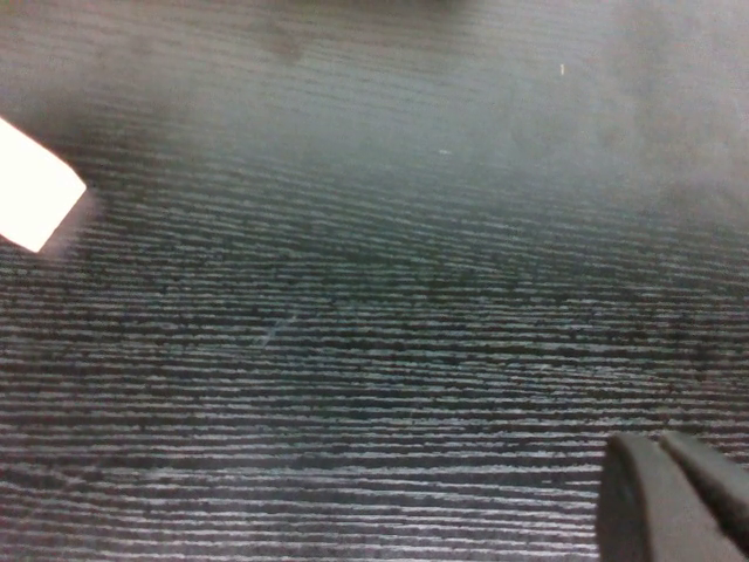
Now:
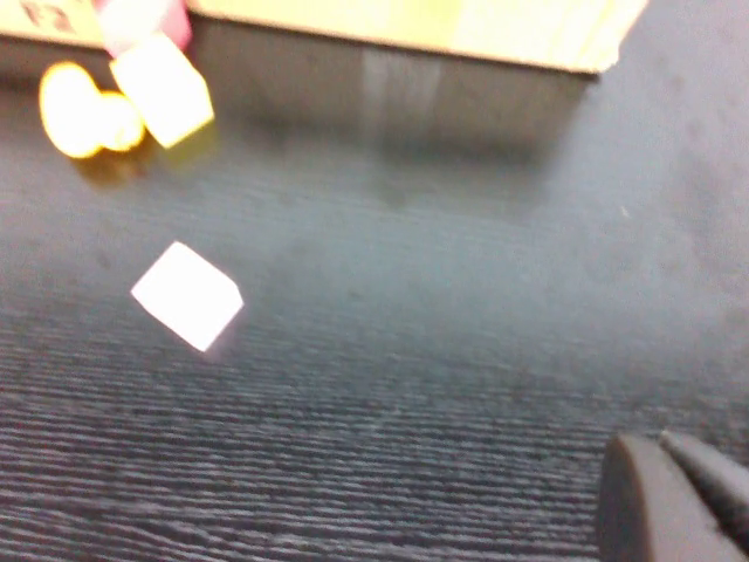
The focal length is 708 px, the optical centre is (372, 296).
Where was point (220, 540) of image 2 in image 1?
[80, 481]
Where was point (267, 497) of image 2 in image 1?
[136, 427]
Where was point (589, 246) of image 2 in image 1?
[518, 111]
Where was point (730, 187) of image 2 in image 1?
[679, 38]
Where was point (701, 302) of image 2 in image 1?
[639, 177]
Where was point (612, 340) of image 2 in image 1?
[540, 224]
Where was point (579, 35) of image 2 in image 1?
out of view
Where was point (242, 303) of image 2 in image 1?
[86, 189]
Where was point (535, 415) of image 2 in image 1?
[452, 314]
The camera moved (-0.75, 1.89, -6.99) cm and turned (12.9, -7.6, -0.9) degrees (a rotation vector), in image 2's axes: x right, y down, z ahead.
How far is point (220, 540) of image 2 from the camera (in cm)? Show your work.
Same point in image 1: (80, 481)
Lens distortion: small
With the camera's turn undone = (80, 481) rotated by (-12.9, 7.6, 0.9) degrees = (161, 647)
Shift in y = 647 - 540 = 107 px
Pixels from centre = 647 - 296 = 351 px
Depth = (focal length × move down - pixels from centre × move ahead) / shift = (708 × 1.89 - 351 × (-6.99)) / 107 = (1338.12 - (-2453.49)) / 107 = 3791.61 / 107 = 35.4 cm
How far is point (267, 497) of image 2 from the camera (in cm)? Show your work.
Same point in image 1: (136, 427)
Lens distortion: small
With the camera's turn undone = (136, 427) rotated by (-12.9, 7.6, 0.9) degrees = (221, 591)
Shift in y = 591 - 497 = 94 px
Pixels from centre = 591 - 296 = 295 px
Depth = (focal length × move down - pixels from centre × move ahead) / shift = (708 × 1.89 - 295 × (-6.99)) / 94 = (1338.12 - (-2062.05)) / 94 = 3400.17 / 94 = 36.2 cm
